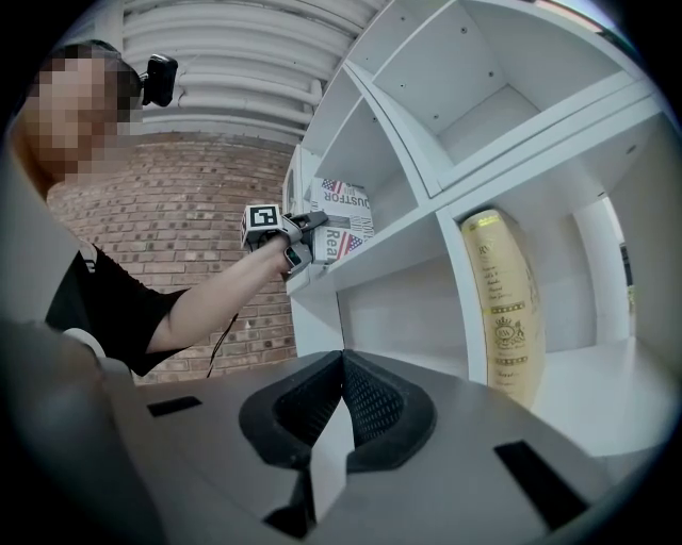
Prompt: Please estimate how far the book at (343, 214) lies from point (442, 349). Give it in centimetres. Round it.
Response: ~49cm

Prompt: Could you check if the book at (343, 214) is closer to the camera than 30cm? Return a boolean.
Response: false

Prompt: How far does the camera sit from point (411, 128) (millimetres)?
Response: ~185mm

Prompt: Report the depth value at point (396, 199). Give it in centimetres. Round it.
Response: ~48cm

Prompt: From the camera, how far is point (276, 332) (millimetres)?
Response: ~762mm

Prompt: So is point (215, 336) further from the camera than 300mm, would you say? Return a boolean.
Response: true

